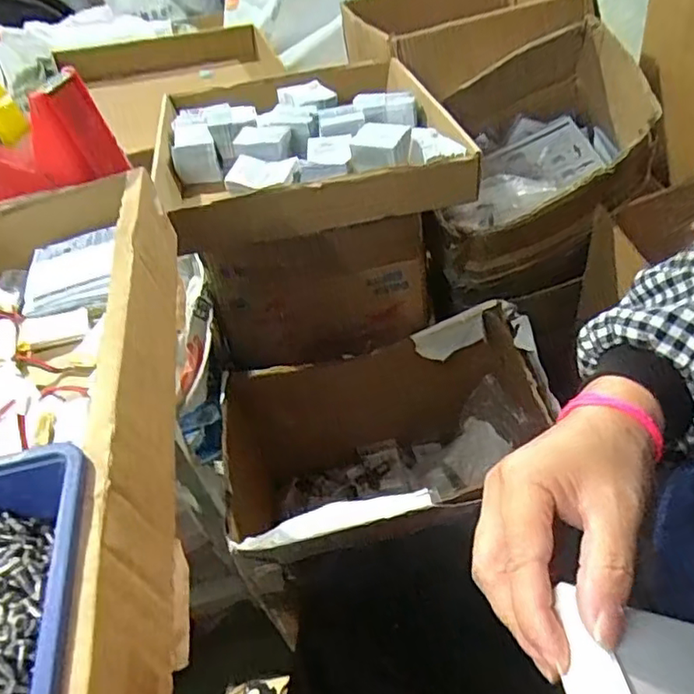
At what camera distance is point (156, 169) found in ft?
2.469

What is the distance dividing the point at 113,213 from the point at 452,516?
0.468m

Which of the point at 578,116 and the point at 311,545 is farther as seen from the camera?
the point at 578,116

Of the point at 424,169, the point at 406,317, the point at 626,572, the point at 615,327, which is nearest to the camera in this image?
the point at 626,572

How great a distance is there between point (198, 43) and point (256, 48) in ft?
0.384

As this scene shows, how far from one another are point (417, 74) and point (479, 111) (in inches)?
4.62

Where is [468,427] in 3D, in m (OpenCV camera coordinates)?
(0.189, 0.125, 0.918)

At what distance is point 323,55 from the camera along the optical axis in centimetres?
130.4

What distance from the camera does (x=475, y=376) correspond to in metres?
0.921

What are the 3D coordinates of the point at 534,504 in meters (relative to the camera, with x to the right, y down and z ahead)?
(0.080, 0.067, 0.252)

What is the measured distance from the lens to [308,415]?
2.998 feet

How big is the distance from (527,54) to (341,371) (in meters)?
0.547

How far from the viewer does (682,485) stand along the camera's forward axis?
0.356 meters

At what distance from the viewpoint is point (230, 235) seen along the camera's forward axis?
0.639 metres

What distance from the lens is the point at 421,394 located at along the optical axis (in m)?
0.926

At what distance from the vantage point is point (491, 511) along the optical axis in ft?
0.895

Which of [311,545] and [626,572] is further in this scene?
[311,545]

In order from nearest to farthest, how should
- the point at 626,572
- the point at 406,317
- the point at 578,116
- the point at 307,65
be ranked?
1. the point at 626,572
2. the point at 406,317
3. the point at 578,116
4. the point at 307,65

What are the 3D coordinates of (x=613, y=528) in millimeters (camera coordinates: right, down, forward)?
(109, 75, 243)

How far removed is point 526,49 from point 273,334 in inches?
21.55

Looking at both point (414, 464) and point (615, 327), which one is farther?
point (414, 464)

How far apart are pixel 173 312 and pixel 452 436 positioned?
0.753 m

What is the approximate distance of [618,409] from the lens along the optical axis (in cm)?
28.3
